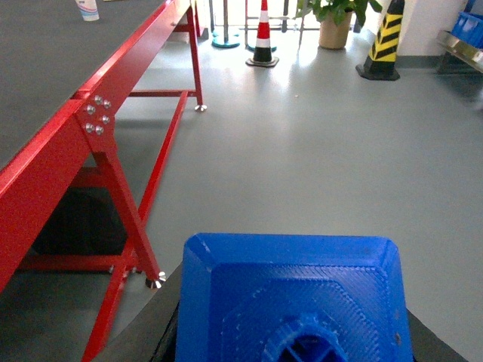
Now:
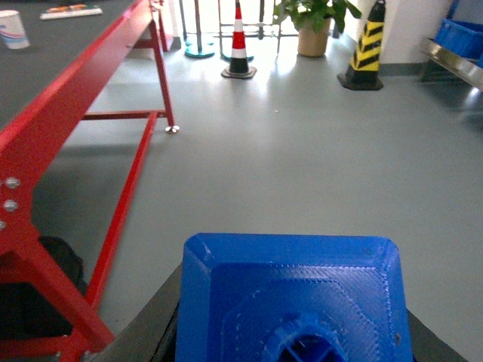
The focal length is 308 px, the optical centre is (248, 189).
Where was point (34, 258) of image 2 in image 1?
[114, 165]
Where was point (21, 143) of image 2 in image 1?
[111, 79]
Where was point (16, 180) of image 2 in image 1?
[108, 102]
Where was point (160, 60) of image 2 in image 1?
[194, 43]
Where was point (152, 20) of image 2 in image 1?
[190, 6]
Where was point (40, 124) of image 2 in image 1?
[120, 69]
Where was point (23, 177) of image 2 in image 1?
[111, 104]
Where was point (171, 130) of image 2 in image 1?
[200, 109]
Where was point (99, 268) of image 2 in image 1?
[141, 209]
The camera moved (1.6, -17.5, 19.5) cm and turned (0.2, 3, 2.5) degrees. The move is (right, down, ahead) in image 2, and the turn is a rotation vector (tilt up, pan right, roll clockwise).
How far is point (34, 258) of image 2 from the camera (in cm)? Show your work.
Match in image 1: (114, 165)
Lens distortion: small
Without the rotation = (114, 165) rotated by (-0.2, -3, -2.5) degrees = (93, 172)
Parallax in y = 172 - 258 = -86 px
Pixels from centre = 172 - 189 = -17 px
Depth = (focal length × move down - pixels from centre × move ahead) / parallax = (308 × (-17.5) - (-17) × 19.5) / (-86) = (-5390 - (-331.5)) / (-86) = -5058.5 / (-86) = 58.8 cm
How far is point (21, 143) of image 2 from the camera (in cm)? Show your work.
Match in image 1: (111, 79)
Lens distortion: small
Without the rotation = (111, 79) rotated by (-0.2, -3, -2.5) degrees = (87, 84)
Parallax in x = 87 - 21 = 66 px
Pixels from centre = 87 - 248 = -161 px
Depth = (focal length × move right - pixels from centre × move ahead) / parallax = (308 × 1.6 - (-161) × 19.5) / 66 = (492.8 - (-3139.5)) / 66 = 3632.3 / 66 = 55.0 cm
